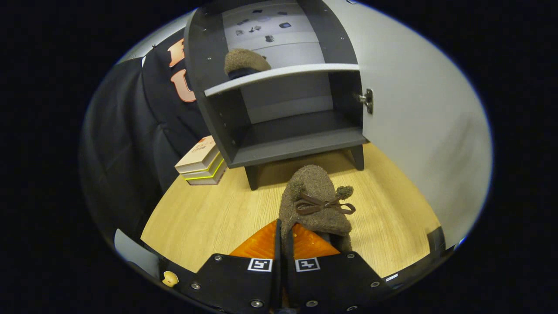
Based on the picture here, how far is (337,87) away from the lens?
0.385 metres

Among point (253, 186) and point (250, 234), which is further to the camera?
point (253, 186)

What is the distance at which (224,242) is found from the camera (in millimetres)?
259

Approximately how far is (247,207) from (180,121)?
2.623ft

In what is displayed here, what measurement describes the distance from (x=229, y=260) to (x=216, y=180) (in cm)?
45.4

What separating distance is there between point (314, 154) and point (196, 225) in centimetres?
46.9

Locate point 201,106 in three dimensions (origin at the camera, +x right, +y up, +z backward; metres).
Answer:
(-0.159, 0.127, -0.227)

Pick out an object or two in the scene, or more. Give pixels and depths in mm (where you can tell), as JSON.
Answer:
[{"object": "smooth leathery bow", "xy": [323, 204]}, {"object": "wood-grain table", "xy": [209, 218], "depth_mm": 333}, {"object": "matt laminate cabinet", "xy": [279, 109], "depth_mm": 515}, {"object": "shiny metal hinge", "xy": [367, 100], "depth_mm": 223}]

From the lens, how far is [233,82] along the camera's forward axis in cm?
21.4

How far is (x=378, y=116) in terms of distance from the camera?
0.209m

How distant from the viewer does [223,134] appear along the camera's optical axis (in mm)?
304

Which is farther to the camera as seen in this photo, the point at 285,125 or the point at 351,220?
the point at 285,125

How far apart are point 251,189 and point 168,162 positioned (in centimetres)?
85.9

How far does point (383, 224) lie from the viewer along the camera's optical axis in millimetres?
214

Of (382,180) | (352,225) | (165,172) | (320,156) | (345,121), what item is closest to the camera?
(352,225)

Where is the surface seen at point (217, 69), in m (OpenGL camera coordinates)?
(-0.175, 0.286, -0.272)

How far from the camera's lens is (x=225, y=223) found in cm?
31.1

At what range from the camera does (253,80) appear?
21.3cm
